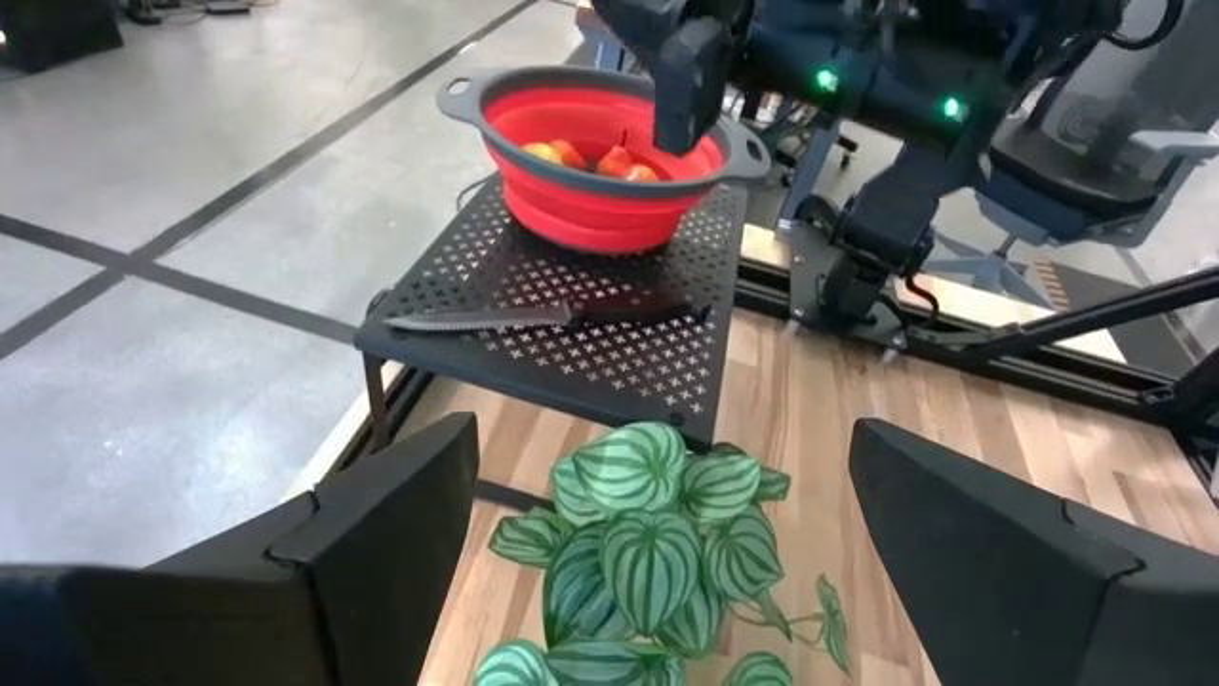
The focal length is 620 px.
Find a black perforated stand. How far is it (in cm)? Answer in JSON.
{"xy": [616, 374], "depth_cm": 37.2}
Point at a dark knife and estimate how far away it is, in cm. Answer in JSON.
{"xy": [650, 307], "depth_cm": 41.0}
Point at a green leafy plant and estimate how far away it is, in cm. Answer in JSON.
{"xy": [654, 545], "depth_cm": 29.7}
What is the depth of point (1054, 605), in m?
0.064
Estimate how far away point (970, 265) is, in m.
2.397
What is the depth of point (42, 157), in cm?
209.0
